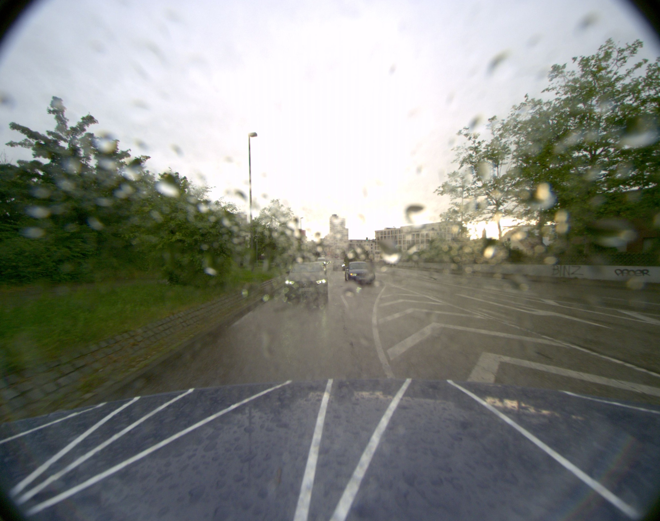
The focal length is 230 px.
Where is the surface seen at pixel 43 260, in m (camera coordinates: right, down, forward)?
(-10.06, -0.08, 8.11)

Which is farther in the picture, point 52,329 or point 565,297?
point 565,297

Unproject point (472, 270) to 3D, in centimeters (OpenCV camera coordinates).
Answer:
(1586, 80, 2600)

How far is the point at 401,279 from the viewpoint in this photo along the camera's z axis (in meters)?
18.3

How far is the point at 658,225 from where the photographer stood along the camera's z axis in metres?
12.5

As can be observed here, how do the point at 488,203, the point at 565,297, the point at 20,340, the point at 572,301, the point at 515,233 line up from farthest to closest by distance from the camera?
the point at 515,233, the point at 488,203, the point at 565,297, the point at 572,301, the point at 20,340

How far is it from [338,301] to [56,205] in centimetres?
1318

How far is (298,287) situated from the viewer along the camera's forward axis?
9356 mm

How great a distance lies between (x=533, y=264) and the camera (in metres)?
18.3

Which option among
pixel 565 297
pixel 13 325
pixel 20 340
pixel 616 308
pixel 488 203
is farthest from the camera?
pixel 488 203

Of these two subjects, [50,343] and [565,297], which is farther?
[565,297]

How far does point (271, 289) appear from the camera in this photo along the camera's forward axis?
12.5 metres

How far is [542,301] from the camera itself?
875 cm

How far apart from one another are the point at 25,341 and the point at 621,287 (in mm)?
19928

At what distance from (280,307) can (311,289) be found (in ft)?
4.89

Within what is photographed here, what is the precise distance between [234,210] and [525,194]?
20.8 metres

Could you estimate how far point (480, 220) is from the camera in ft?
83.0

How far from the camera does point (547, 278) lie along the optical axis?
1669 centimetres

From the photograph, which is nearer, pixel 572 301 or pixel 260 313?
pixel 260 313

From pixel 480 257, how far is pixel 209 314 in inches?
1128

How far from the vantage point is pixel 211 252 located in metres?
7.54

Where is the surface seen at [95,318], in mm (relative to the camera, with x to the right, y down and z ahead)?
(-3948, 927, 3875)

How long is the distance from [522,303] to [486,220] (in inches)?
668
